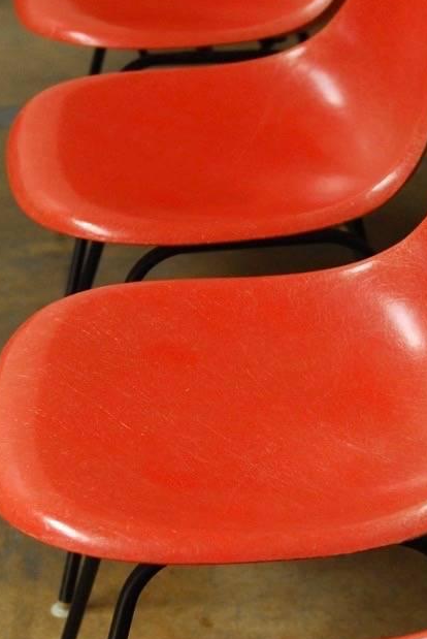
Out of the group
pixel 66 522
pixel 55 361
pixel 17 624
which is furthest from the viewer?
pixel 17 624

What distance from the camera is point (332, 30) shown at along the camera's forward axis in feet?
7.59

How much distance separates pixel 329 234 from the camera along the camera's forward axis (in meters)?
2.02

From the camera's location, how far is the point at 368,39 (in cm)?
222

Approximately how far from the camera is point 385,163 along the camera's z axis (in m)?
2.03

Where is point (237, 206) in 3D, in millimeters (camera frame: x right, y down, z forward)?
(31, -143, 2063)

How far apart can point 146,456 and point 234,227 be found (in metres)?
0.49

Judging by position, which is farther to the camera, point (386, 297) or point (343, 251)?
point (343, 251)

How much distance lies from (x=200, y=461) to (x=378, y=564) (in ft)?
2.65

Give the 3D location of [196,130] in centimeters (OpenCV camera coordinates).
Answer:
(-2, -26, 224)

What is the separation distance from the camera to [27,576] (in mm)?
2191

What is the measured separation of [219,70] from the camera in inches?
91.7

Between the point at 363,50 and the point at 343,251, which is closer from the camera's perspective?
the point at 363,50

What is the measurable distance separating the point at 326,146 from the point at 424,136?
27cm

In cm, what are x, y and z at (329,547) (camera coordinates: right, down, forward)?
(10, 19, 131)

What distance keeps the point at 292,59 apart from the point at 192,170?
0.29 m

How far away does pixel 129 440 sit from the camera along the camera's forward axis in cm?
149

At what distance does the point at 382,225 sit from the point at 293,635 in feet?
4.32

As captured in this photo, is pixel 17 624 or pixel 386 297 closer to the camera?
pixel 386 297

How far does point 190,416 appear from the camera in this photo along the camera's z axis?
1535mm

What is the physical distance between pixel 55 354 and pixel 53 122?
0.69m

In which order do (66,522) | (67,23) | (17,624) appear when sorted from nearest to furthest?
(66,522) → (17,624) → (67,23)

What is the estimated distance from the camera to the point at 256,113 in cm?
229
